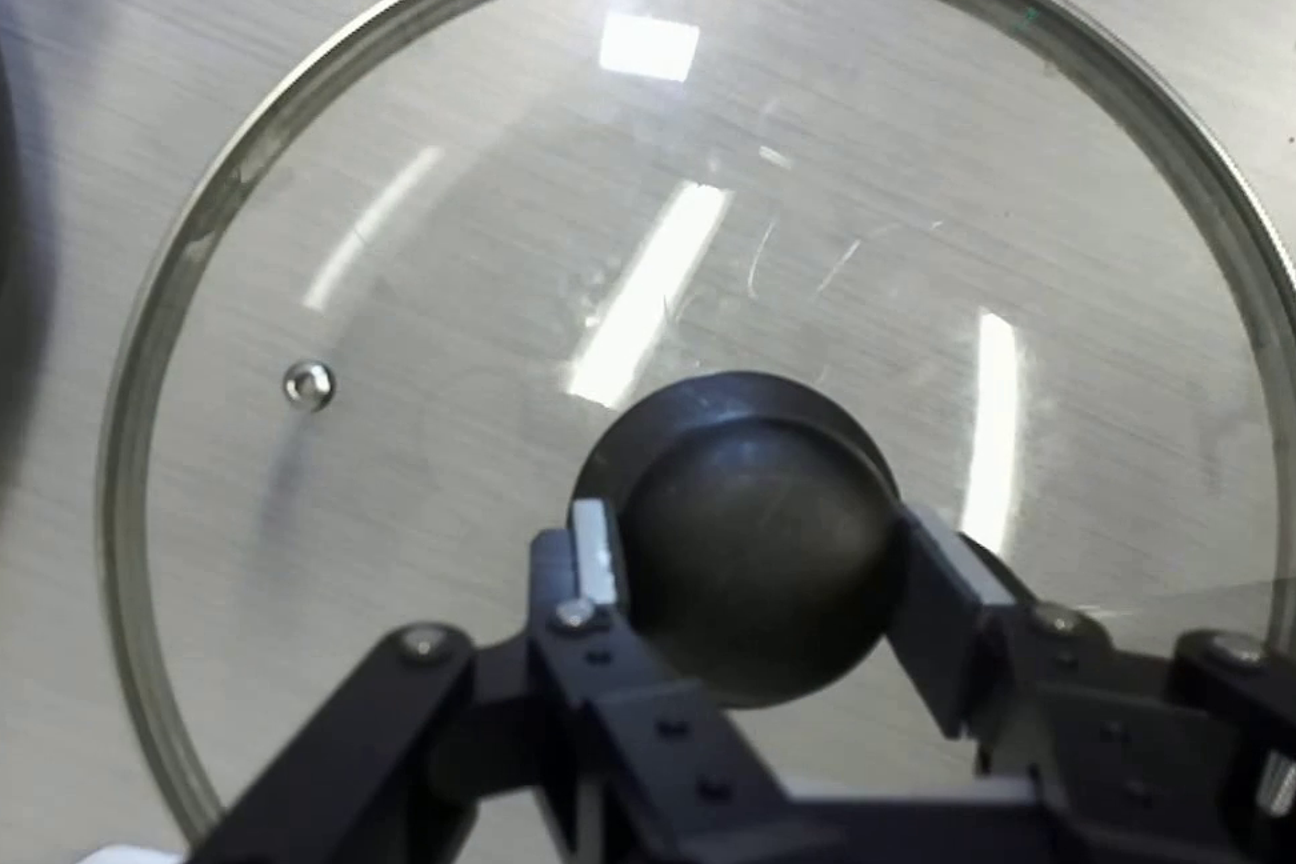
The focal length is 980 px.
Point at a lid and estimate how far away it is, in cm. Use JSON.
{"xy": [599, 186], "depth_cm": 29.3}
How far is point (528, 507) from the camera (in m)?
0.313
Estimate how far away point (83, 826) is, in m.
0.346
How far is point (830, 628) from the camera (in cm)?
15.3
